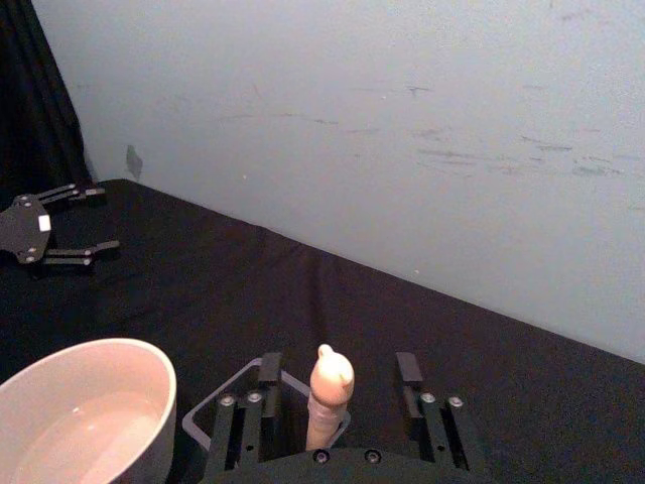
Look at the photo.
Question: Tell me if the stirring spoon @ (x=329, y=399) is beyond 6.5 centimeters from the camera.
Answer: yes

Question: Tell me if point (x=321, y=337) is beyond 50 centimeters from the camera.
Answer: no

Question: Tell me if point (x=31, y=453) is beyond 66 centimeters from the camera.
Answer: no

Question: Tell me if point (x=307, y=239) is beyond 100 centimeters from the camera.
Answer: no

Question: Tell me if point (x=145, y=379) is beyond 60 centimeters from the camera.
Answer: no

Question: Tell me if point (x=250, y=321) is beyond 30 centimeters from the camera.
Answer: yes

